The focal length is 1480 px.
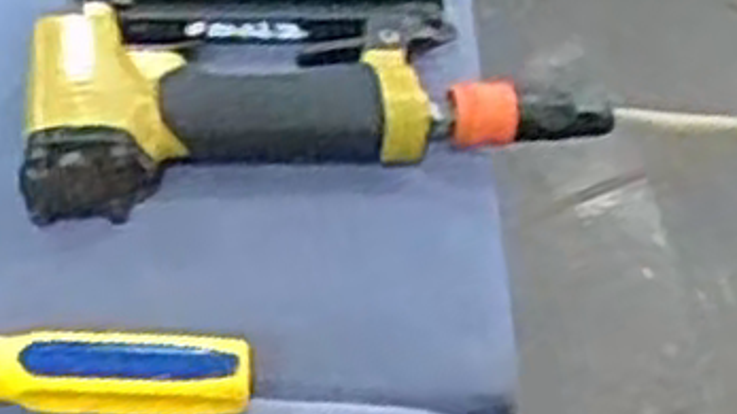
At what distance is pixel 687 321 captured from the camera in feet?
5.652

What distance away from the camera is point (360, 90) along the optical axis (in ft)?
2.150

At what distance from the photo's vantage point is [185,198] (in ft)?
2.062

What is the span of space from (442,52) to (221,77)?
13.3 centimetres

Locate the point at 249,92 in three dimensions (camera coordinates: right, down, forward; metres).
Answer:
(-0.052, -0.050, 0.647)

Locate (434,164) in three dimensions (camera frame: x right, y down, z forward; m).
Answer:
(0.029, -0.019, 0.667)

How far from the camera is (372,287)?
0.632 m

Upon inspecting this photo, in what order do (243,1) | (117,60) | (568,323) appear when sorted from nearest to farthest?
(117,60) → (243,1) → (568,323)

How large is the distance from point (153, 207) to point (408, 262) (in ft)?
0.367

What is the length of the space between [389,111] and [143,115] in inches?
4.25

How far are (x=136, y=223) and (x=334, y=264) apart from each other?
0.085m

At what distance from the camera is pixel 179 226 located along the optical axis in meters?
0.625

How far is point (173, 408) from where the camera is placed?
1.838 ft

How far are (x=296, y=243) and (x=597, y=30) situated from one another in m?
1.513

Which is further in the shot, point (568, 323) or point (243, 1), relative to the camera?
point (568, 323)

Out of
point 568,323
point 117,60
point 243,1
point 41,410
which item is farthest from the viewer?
point 568,323

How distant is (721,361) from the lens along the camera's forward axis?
5.583 feet

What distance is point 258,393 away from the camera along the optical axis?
583 mm

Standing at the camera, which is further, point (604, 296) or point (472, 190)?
point (604, 296)

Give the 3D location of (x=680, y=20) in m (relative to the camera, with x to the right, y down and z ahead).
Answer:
(0.447, -0.268, 2.129)

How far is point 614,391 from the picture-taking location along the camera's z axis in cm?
162.4

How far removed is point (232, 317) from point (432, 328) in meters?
0.084

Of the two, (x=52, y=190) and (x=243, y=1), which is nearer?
(x=52, y=190)
